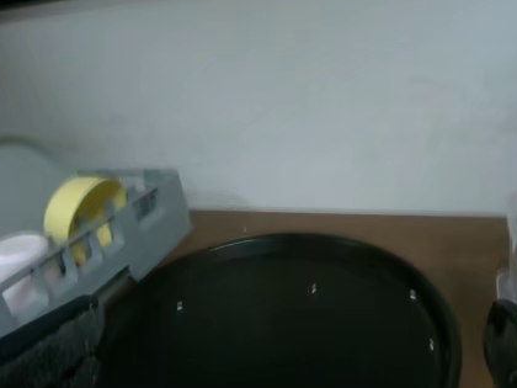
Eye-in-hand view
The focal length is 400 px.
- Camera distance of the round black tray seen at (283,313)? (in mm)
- 428 mm, roughly.
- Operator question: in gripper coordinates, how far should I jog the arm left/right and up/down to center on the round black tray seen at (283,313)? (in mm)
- It's 11 mm left and 245 mm down.
